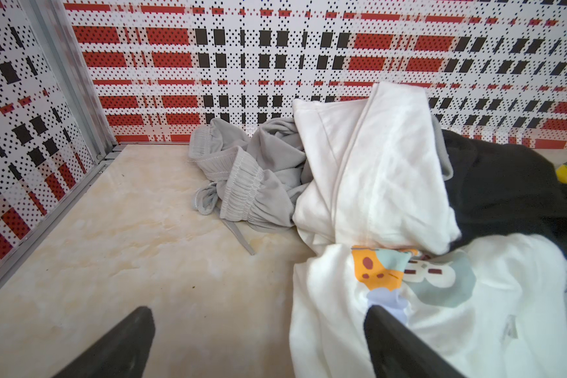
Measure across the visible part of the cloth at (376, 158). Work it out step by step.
Physical size ≈ 15.2 cm
Opposite edges: (376, 84), (376, 247)
Apparent size = 247 - 84 = 163 px
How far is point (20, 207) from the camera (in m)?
0.311
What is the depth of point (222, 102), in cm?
45.1
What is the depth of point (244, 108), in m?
0.462
